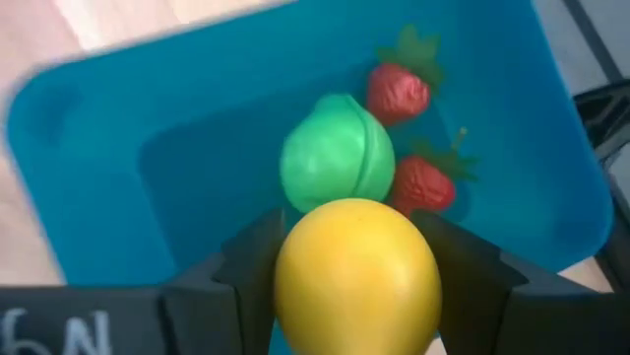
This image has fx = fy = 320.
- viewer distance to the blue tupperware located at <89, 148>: 0.122 m
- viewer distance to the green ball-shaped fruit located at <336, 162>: 0.126 m
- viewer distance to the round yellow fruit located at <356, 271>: 0.072 m
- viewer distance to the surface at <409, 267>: 0.074 m
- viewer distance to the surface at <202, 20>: 0.171 m
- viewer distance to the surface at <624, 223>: 0.189 m
